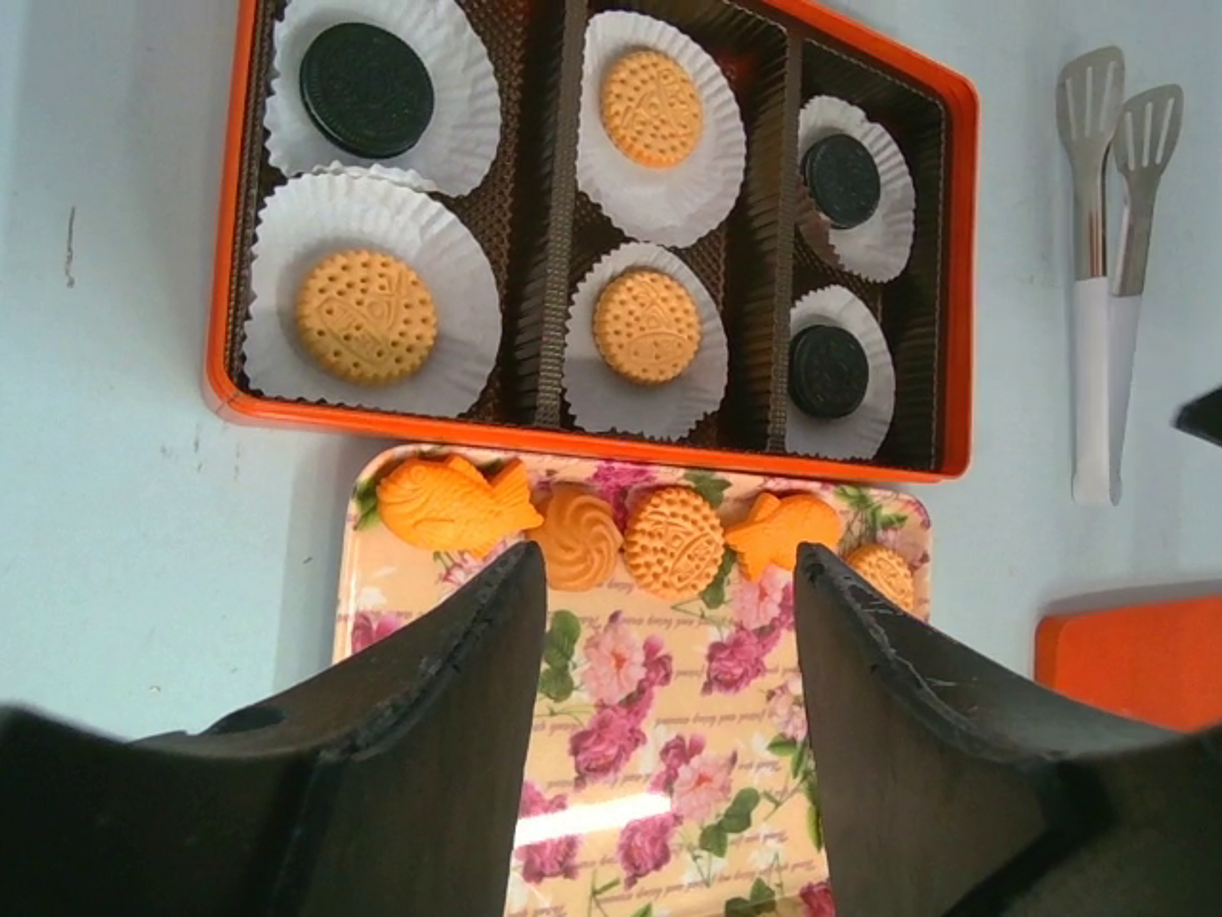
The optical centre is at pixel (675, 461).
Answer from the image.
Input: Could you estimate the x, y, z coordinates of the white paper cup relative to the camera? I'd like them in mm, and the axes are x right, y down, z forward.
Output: (-80, -66, 311)
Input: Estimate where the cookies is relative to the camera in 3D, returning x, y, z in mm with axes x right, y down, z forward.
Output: (-110, -52, 289)
